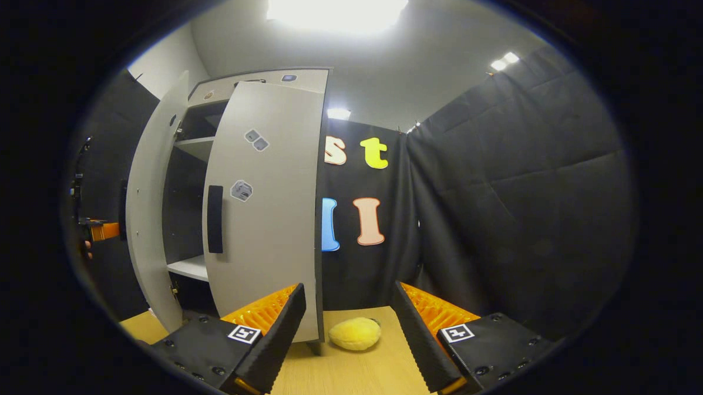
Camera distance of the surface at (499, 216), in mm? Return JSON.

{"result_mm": 614}

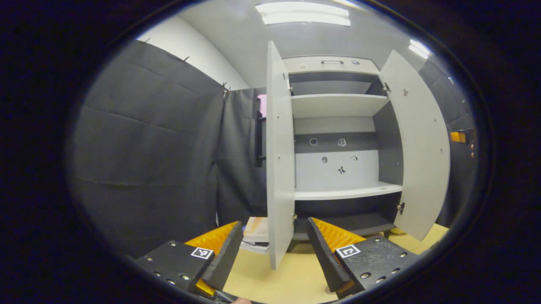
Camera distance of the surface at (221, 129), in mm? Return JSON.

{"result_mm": 1124}

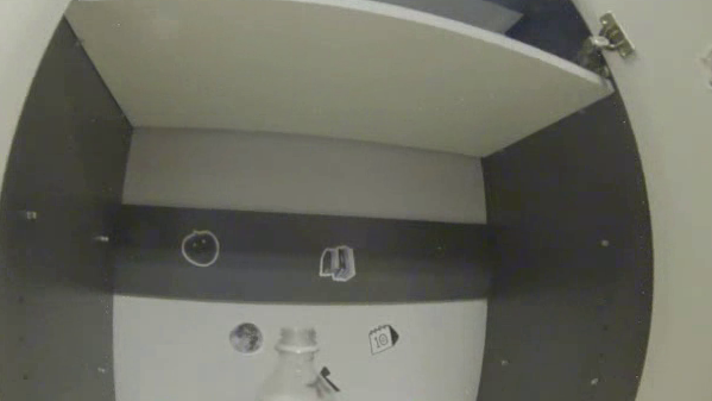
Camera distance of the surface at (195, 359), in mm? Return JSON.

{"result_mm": 373}

